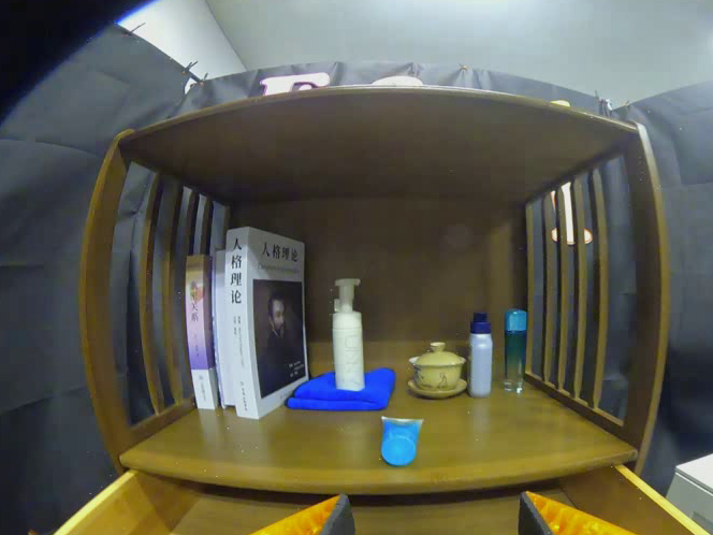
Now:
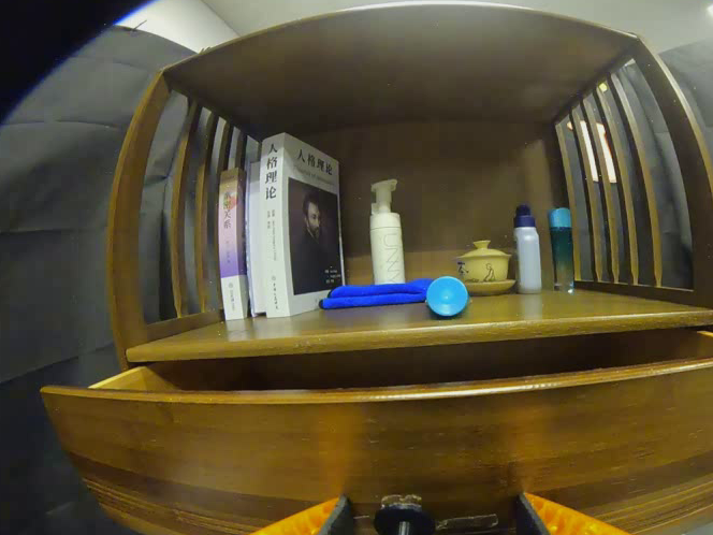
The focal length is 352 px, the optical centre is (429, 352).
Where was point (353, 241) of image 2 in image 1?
[316, 324]
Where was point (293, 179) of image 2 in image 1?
[258, 280]
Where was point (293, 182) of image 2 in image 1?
[258, 282]
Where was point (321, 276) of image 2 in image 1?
[285, 371]
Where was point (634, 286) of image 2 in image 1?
[574, 400]
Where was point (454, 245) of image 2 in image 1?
[412, 334]
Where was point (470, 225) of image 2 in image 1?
[429, 311]
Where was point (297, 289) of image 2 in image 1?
[264, 392]
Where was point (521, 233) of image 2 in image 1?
[476, 341]
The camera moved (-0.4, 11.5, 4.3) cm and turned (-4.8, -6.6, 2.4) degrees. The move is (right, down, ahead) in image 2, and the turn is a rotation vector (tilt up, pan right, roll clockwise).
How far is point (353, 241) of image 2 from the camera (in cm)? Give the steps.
Same point in image 1: (316, 324)
Lens distortion: too large to triangulate
Estimated depth ≈ 54.1 cm
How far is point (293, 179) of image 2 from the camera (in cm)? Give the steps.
Same point in image 1: (258, 280)
Lens distortion: too large to triangulate
Estimated depth ≈ 36.4 cm
